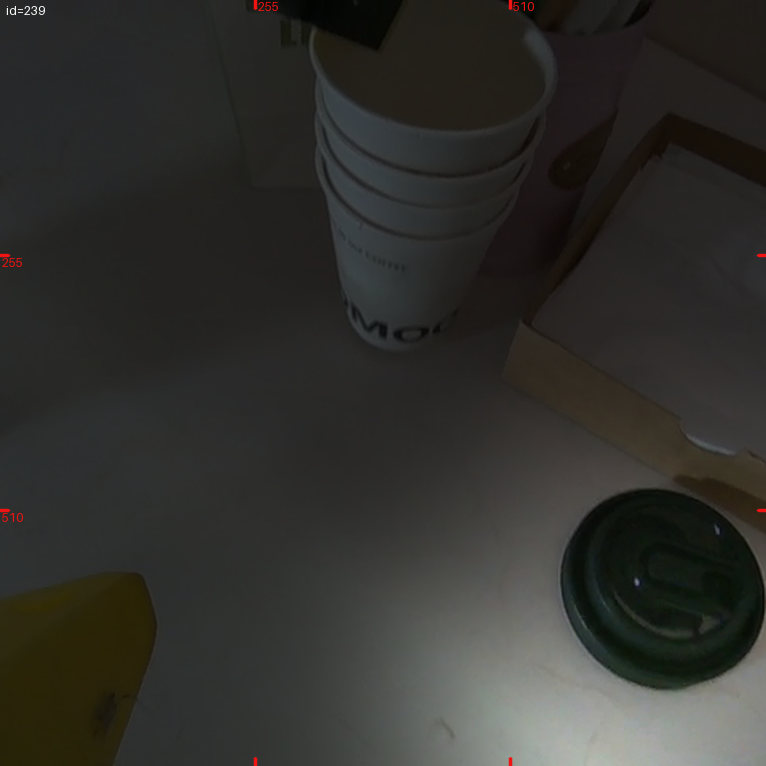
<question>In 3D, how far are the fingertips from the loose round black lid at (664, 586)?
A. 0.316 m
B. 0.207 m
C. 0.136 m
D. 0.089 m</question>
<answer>B.</answer>
